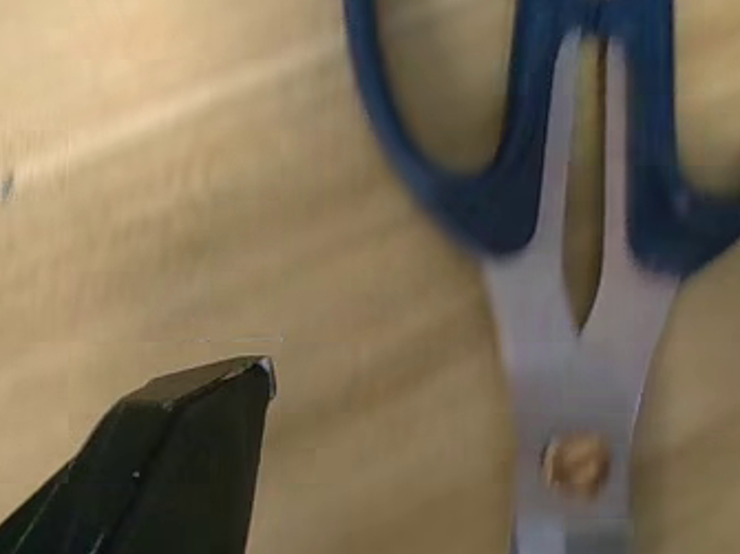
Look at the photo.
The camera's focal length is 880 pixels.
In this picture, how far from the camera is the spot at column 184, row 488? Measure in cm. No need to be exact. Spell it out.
eight centimetres
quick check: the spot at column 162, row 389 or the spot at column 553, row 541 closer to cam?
the spot at column 162, row 389
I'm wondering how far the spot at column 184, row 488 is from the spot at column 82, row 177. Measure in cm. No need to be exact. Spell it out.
eight centimetres
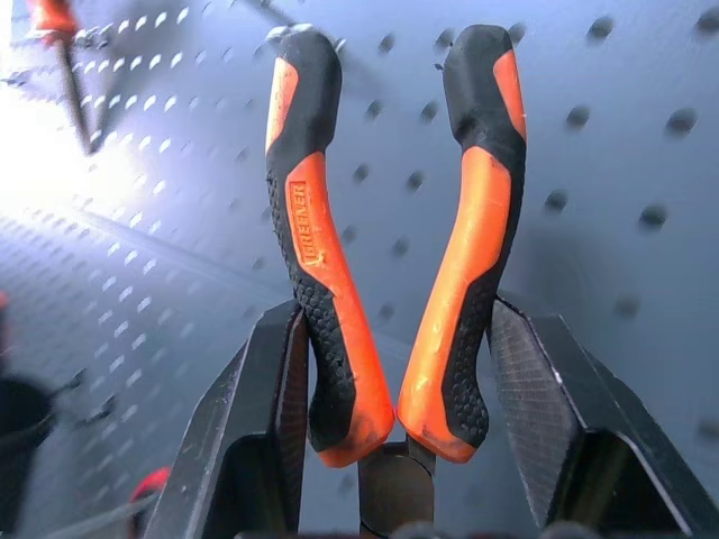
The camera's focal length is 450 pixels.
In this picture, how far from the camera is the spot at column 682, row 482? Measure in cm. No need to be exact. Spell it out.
six centimetres
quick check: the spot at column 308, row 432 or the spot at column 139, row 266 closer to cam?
the spot at column 308, row 432
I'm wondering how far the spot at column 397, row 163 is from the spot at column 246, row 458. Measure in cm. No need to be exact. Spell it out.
twelve centimetres
